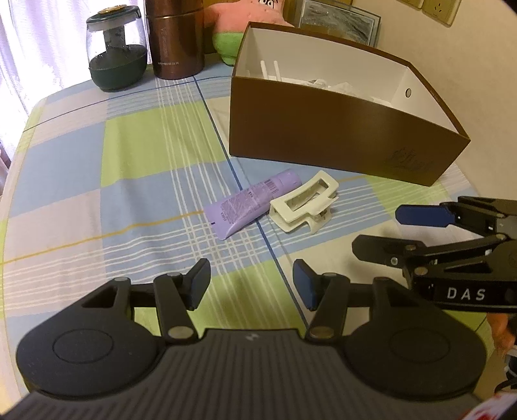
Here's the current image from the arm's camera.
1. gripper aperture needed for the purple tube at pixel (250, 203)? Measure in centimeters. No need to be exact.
Approx. 3 cm
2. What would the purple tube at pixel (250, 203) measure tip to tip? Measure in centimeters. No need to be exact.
Approx. 11 cm
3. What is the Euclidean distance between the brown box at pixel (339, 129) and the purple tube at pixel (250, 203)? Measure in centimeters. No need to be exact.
Approx. 13 cm
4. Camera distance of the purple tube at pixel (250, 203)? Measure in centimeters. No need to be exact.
Approx. 26 cm
